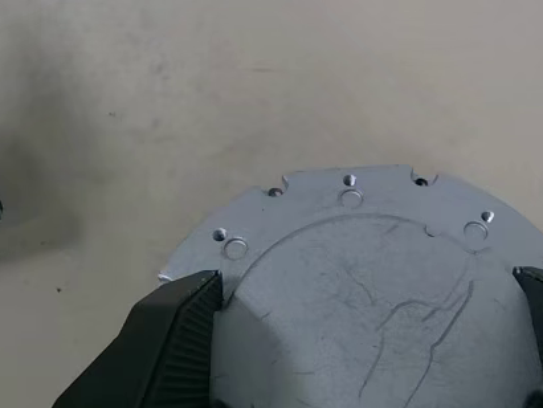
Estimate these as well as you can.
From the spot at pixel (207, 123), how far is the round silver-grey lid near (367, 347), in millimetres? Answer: About 108 millimetres.
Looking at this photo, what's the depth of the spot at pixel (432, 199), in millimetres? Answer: About 107 millimetres.
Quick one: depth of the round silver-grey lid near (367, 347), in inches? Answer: About 3.4 inches.
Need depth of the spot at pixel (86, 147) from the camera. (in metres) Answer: About 0.174 metres.
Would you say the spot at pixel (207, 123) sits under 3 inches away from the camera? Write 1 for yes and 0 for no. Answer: 0
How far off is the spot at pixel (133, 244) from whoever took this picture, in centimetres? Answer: About 15.1 centimetres.
